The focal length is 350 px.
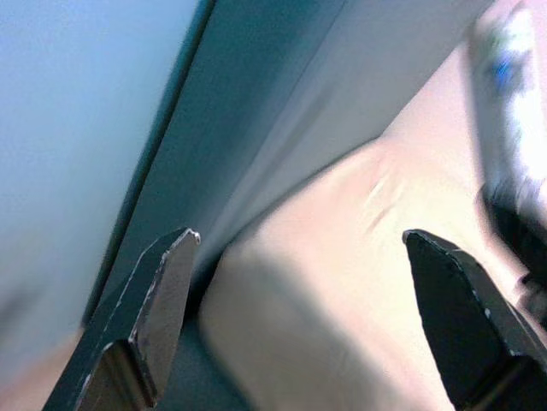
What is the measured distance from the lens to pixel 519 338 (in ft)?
0.219

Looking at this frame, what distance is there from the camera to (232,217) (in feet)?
1.220

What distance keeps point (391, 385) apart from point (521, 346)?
33.8 centimetres

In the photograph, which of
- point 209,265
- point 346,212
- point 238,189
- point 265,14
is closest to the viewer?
point 265,14

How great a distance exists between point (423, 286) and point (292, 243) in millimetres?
352

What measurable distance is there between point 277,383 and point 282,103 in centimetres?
32.4

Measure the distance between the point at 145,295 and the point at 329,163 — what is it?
50.3cm

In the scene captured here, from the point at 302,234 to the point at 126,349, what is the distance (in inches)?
16.13

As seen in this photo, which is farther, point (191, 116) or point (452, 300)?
point (191, 116)

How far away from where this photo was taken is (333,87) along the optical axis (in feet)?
1.053

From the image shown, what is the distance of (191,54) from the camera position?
0.933 ft

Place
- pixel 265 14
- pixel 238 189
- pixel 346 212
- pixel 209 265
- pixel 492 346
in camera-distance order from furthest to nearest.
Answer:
pixel 346 212 → pixel 209 265 → pixel 238 189 → pixel 265 14 → pixel 492 346

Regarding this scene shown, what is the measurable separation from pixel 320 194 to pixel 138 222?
0.973 feet

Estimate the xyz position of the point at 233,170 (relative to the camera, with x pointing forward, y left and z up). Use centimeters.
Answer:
(31.1, 3.7, 2.9)

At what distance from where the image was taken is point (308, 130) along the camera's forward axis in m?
0.359

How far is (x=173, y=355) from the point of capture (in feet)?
0.275

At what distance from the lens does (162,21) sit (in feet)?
0.783

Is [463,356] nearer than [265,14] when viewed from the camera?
Yes

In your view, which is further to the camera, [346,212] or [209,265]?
[346,212]

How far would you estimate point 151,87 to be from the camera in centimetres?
27.4

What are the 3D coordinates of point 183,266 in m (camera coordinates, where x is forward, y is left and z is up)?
(0.093, 0.025, -0.017)

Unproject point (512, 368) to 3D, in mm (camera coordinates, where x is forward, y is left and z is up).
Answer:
(66, -45, -31)

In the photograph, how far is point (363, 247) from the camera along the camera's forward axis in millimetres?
511
